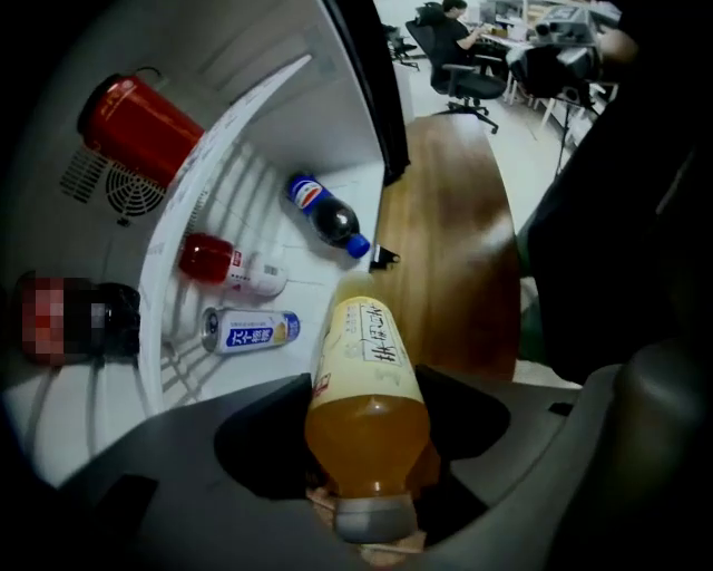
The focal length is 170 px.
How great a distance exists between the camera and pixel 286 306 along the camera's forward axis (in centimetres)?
27.0

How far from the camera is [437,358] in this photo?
240 mm

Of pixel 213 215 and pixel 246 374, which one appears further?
pixel 213 215

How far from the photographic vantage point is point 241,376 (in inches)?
5.28

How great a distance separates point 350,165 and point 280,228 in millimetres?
188

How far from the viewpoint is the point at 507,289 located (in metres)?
0.223

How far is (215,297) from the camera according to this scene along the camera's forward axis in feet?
0.619

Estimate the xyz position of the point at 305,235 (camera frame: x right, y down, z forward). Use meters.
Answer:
(-0.094, -0.087, 0.288)

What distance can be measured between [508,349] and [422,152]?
440 millimetres

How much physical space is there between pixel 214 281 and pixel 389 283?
261 mm

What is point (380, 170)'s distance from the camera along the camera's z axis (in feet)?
0.921

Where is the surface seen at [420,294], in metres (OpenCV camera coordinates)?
(0.103, 0.018, 0.267)

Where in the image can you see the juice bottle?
(368,367)

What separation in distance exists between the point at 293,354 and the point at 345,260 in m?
0.164

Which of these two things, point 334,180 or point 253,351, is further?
point 334,180

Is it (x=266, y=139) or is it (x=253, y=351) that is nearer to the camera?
(x=253, y=351)

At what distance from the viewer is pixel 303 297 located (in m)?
0.264

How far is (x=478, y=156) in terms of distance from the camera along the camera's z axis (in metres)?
0.275
